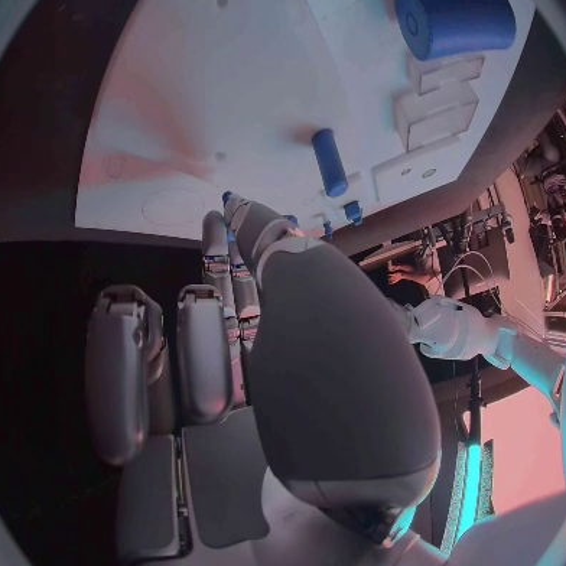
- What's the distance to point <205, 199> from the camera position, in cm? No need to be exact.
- I'd say 17 centimeters.
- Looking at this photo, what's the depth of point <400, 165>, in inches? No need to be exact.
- 7 inches from the camera.
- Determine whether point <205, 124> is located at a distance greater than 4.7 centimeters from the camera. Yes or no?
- yes
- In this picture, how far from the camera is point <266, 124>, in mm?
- Somewhere near 116 millimeters.
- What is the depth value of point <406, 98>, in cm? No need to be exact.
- Its depth is about 10 centimeters.
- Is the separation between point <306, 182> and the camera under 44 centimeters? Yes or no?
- yes
